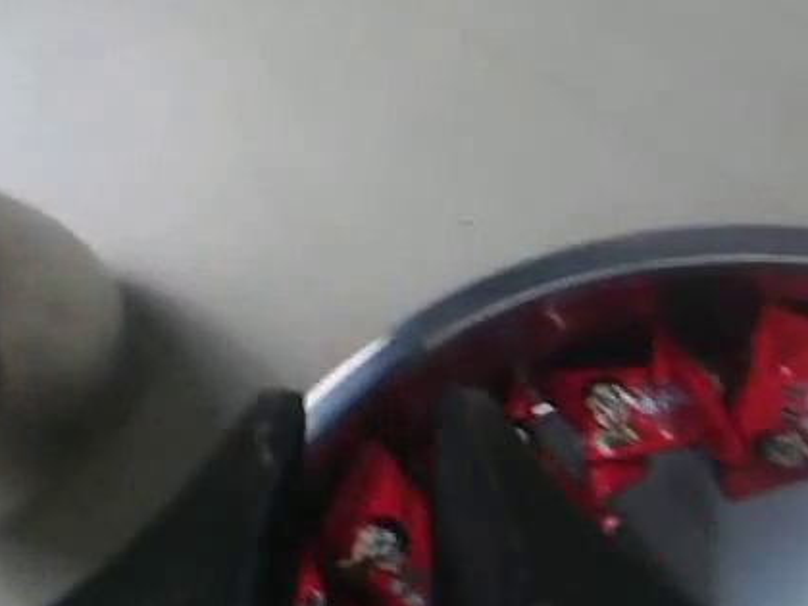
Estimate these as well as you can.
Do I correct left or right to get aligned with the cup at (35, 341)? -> left
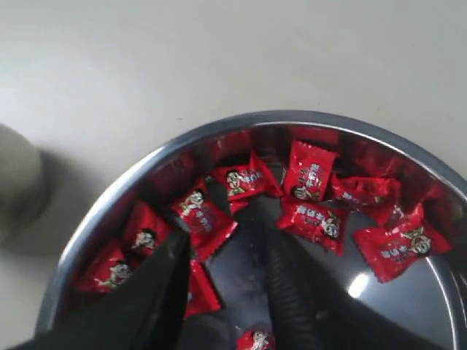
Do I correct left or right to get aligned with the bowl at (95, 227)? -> left
